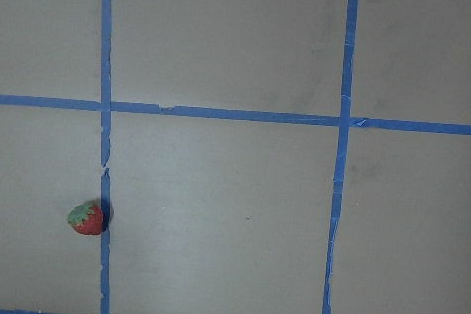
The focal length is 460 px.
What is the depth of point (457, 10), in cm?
45.4
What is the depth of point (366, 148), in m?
0.478
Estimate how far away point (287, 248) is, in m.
0.498
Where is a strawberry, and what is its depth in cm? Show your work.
Position in the image: (85, 217)
Edge pixels: (67, 218), (102, 218)
Size in pixels = 102 - 67 = 35 px
Actual size ≈ 3.3 cm
Distance = focal length * actual size / size in pixels = 460 * 3.3 / 35 = 43.4 cm
